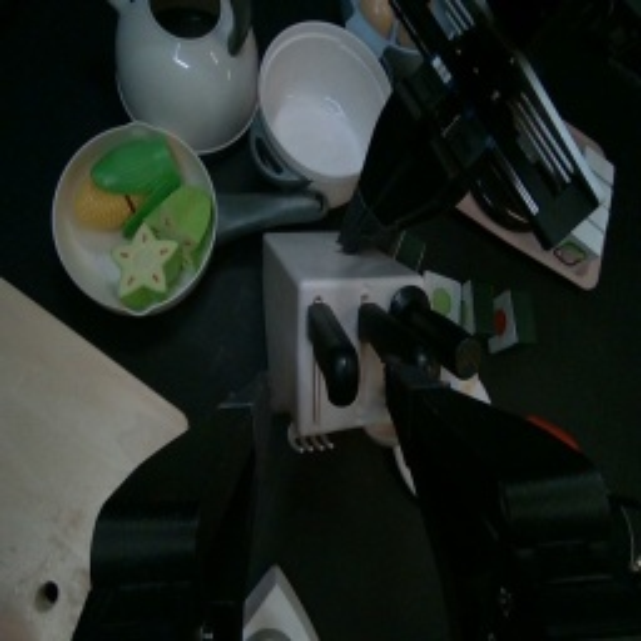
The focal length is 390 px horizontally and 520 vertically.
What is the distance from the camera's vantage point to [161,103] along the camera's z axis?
298 millimetres

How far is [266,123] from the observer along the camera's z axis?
0.30 metres

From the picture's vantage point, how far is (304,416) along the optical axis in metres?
0.20

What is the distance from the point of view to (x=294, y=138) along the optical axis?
351 mm

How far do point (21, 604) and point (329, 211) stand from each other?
10.91 inches

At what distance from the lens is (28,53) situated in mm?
319

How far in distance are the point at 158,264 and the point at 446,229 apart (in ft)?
0.83

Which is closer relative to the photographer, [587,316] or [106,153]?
[106,153]

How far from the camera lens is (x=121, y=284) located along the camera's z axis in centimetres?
26.9

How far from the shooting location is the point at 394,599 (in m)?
0.29

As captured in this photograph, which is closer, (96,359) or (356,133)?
(96,359)

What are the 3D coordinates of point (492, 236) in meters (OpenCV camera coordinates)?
(0.166, -0.063, 0.380)

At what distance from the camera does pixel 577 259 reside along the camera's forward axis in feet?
1.24

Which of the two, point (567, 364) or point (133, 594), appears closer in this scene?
point (133, 594)

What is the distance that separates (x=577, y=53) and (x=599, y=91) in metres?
0.04

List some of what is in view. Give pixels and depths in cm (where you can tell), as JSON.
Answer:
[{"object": "tan board", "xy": [56, 464], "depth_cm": 17.1}, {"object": "knife holder", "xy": [291, 281]}, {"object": "white bowl", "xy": [326, 101], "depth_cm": 36.4}, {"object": "white teapot", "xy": [186, 51], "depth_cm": 28.7}]

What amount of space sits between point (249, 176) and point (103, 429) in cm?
21.1

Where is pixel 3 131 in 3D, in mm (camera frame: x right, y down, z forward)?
(-247, -112, 302)
